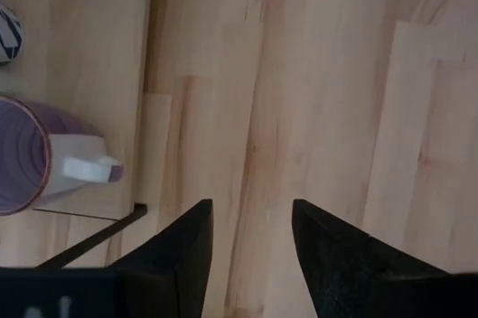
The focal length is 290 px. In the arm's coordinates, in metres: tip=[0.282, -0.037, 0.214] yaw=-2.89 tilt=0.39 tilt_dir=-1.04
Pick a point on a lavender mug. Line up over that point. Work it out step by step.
Lavender mug: at (3, 153)
Going straight down, the gripper lands at: (262, 186)
Gap right in the image: about -0.215 m
Gap up in the image: about 0.032 m
Image right, in the arm's axes = (cos(yaw), sin(yaw)) = (cos(-2.89), sin(-2.89)) = (-0.969, -0.249)
Image up, in the arm's axes = (-sin(yaw), cos(yaw)) = (0.249, -0.969)
Move = gap right * image right + gap up * image up = -0.215 * (-0.969, -0.249) + 0.032 * (0.249, -0.969) = (0.216, 0.023) m
Target = tip + move = (0.282, -0.037) + (0.216, 0.023) = (0.498, -0.014) m
Length of the move = sqrt(0.216^2 + 0.023^2) = 0.217 m
Lined up before moving (within 0.02 m)? 0.217 >= 0.02, so no
